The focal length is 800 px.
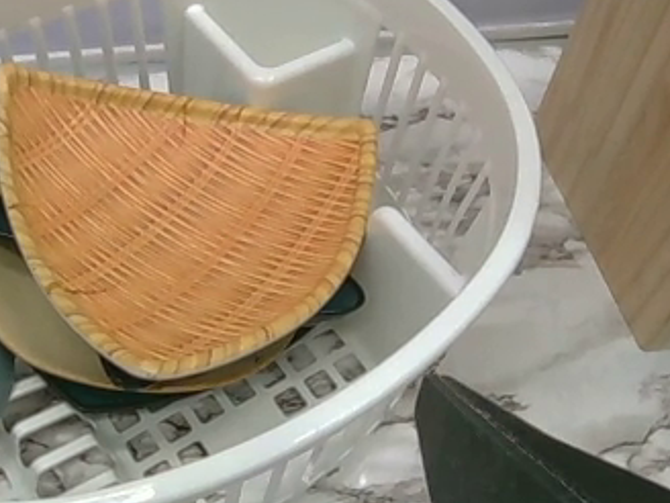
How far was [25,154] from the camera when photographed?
0.44 meters

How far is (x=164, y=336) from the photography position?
15.05 inches

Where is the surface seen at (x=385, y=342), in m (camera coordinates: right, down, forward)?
(0.028, 0.054, 0.475)

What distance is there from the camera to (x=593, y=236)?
570mm

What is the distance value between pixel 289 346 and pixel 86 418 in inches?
5.11

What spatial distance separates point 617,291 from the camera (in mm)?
550

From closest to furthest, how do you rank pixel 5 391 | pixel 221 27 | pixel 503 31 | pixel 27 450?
pixel 5 391 < pixel 27 450 < pixel 221 27 < pixel 503 31

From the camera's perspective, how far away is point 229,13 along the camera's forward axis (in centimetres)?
53.4

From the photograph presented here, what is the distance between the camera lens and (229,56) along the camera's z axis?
1.664 ft

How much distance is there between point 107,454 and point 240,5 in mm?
301

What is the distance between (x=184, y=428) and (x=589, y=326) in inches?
10.56

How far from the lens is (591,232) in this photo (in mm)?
572

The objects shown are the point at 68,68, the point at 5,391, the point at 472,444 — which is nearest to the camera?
the point at 472,444

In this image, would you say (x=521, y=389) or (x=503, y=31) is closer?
(x=521, y=389)

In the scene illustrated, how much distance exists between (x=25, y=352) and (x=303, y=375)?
167mm

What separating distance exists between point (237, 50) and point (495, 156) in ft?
0.60

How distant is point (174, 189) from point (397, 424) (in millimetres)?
193

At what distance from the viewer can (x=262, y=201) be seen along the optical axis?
1.571 feet

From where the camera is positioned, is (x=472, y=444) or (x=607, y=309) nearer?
(x=472, y=444)

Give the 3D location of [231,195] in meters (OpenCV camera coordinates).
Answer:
(-0.063, -0.034, 0.482)

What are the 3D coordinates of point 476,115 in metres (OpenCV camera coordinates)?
(0.074, -0.072, 0.444)

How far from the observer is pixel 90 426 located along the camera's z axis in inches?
17.33

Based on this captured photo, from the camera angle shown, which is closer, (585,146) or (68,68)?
(68,68)
